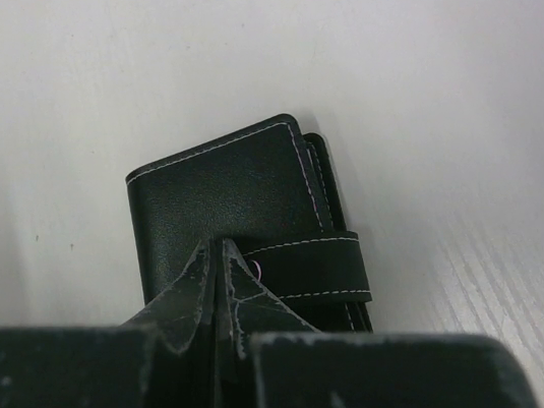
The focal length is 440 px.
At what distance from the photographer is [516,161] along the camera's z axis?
0.479 feet

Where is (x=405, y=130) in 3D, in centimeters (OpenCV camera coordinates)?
(4.5, -2.5, 15.6)

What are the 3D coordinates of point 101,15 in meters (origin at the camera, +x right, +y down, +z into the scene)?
(-0.081, -0.089, 0.198)

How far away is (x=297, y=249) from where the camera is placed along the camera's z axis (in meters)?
0.139

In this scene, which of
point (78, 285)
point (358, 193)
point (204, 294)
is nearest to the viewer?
point (204, 294)

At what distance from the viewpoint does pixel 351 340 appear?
34 mm

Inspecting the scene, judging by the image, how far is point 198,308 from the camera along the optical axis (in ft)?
0.281

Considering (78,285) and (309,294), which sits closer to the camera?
(309,294)

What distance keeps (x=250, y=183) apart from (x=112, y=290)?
0.250ft

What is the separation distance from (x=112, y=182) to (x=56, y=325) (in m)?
0.066

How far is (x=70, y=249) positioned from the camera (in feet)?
0.599

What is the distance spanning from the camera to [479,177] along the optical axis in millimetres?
148

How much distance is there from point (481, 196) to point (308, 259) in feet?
0.193

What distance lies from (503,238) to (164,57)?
0.476 ft

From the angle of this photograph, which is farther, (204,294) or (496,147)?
(496,147)

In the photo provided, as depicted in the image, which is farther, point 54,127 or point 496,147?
point 54,127

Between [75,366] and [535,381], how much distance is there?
0.144 meters

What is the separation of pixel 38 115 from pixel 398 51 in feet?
0.531

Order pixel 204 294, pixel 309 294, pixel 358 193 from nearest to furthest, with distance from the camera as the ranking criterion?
pixel 204 294 < pixel 309 294 < pixel 358 193

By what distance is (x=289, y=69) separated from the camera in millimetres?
170

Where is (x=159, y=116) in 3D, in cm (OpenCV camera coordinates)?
(-4.8, -3.7, 18.2)

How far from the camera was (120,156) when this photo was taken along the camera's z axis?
183mm

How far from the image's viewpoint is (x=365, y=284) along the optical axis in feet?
0.458
